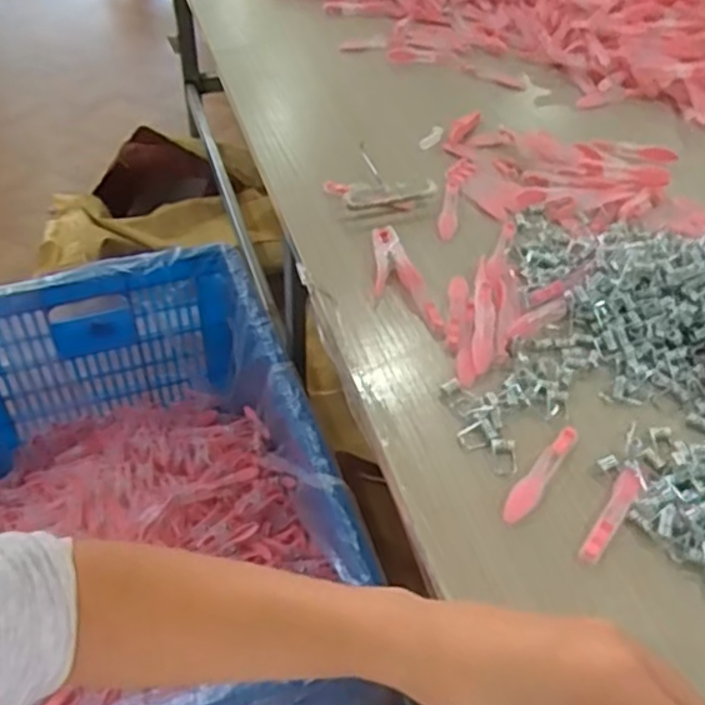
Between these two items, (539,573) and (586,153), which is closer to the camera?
(539,573)

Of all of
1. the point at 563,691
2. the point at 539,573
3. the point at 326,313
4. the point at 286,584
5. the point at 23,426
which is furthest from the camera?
the point at 23,426

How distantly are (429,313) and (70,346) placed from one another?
32.33 inches

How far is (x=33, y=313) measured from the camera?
1098 mm

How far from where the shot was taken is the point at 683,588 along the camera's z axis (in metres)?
0.398

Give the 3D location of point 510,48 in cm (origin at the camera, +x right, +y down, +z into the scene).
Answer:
(18.2, -35.2, 85.4)

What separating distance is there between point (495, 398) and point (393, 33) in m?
0.582

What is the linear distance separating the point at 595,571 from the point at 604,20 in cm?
66.4

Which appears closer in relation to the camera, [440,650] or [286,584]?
[440,650]

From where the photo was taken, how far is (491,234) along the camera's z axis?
0.610m

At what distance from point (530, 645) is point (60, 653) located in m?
0.210

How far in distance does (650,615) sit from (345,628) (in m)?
0.180

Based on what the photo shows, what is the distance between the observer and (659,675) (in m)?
0.287

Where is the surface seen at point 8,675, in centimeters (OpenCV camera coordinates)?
(-14.6, 13.7, 30.4)

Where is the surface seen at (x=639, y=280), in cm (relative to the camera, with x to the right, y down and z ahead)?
(20.2, -5.1, 53.3)

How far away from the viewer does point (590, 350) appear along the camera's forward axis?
0.517 meters

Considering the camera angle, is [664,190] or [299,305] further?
[299,305]

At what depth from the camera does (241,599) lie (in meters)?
0.323

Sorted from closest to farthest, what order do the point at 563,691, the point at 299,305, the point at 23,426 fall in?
1. the point at 563,691
2. the point at 299,305
3. the point at 23,426

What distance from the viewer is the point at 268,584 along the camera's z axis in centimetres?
32.6

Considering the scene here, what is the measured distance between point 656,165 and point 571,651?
0.527 metres

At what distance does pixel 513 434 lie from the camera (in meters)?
0.462

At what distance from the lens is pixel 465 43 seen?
867mm
